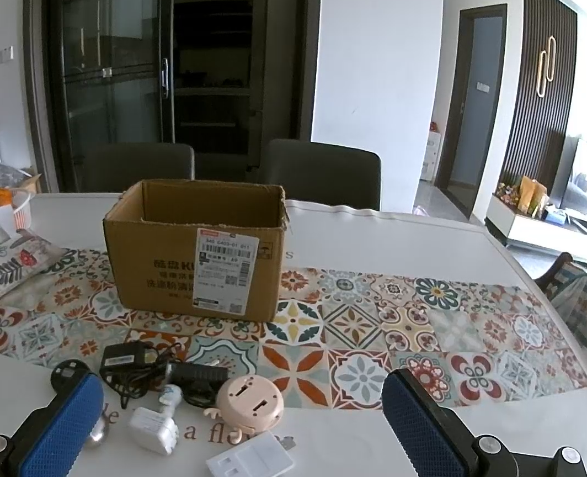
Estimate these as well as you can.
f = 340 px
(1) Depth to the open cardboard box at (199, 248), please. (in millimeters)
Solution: Maybe 401 mm.
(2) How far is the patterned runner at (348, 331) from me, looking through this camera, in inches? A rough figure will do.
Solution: I'd estimate 19 in.
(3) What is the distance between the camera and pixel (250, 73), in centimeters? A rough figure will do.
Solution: I'd estimate 168 cm.
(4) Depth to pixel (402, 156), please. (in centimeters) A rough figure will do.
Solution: Maybe 168 cm.
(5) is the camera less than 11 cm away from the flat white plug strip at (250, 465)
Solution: no
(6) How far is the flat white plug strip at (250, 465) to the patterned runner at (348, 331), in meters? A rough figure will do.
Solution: Close to 0.25 m.
